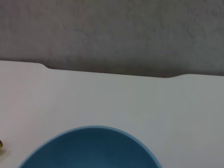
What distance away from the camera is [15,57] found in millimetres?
671

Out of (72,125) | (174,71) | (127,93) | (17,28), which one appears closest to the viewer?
(72,125)

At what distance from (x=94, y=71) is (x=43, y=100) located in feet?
0.577

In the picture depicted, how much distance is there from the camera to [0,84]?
0.565 meters

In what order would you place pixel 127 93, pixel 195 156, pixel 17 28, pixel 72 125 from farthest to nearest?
pixel 17 28 → pixel 127 93 → pixel 72 125 → pixel 195 156

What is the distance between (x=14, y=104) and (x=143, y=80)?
301 mm

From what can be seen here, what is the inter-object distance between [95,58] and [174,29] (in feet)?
0.723

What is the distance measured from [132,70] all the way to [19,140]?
314 mm

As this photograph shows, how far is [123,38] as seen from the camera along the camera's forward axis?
1.695 feet

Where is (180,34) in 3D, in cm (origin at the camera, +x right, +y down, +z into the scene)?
(14.6, -11.1, 47.1)

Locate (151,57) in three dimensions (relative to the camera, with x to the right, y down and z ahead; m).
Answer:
(0.092, -0.068, 0.525)

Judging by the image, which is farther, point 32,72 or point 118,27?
point 32,72

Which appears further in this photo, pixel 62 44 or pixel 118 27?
pixel 62 44

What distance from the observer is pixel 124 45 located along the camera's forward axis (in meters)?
0.527

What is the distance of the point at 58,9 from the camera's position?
1.713 ft

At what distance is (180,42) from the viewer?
0.482m

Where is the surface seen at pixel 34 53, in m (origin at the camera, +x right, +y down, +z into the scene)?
(-0.240, -0.093, 0.638)

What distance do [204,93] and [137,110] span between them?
14.7 cm

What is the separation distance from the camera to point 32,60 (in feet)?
2.161

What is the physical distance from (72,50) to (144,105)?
27.1 centimetres

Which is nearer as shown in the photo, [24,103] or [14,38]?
[24,103]

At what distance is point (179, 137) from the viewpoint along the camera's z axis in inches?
14.03

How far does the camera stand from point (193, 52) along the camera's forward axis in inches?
19.22
